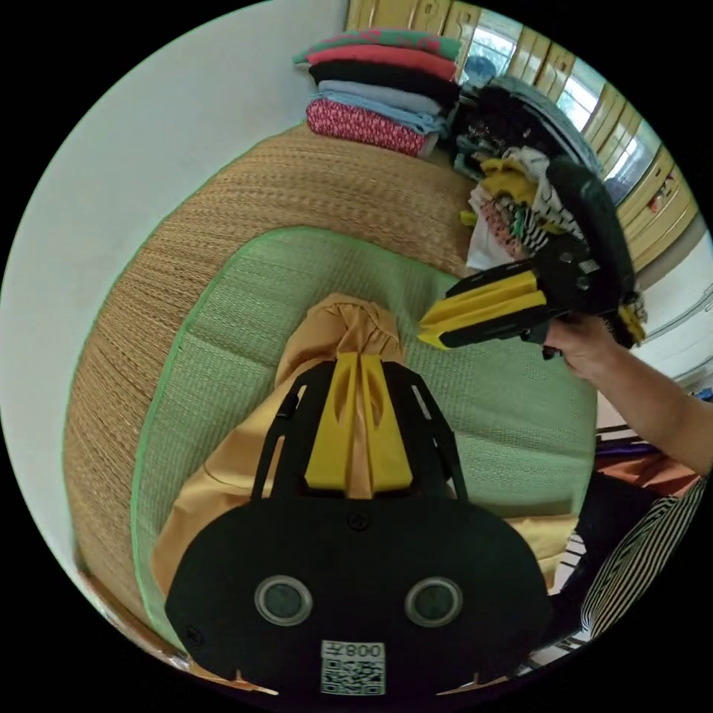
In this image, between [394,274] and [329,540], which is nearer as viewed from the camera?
[329,540]

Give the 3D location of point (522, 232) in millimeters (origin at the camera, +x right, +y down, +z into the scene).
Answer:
(290, -235, 263)

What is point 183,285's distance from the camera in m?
0.281

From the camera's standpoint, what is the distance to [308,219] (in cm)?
34.5

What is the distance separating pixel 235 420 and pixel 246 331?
125 mm

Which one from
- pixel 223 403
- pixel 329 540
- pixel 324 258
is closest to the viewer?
pixel 329 540

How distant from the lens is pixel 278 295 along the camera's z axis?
295 millimetres

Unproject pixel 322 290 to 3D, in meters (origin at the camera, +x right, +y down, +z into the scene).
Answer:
(-0.058, -0.112, 0.306)

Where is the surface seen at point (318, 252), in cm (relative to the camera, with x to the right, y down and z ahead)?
(-7.1, -18.8, 32.3)

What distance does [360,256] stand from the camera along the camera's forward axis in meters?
0.331

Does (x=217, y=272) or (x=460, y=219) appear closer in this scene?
(x=217, y=272)

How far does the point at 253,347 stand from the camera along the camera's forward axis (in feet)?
0.884

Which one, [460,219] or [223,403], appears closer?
[223,403]

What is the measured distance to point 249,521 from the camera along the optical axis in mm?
44

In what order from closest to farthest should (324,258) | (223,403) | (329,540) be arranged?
(329,540)
(223,403)
(324,258)

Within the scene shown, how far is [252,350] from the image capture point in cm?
26.8

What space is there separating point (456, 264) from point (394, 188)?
25.9cm

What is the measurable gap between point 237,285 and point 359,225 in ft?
0.813

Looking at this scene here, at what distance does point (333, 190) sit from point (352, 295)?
11.60 inches

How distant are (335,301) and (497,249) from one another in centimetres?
34.4

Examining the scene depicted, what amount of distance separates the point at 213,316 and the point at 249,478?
240 millimetres

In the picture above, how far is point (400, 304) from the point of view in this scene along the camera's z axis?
0.315 meters

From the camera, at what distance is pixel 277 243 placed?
0.319m
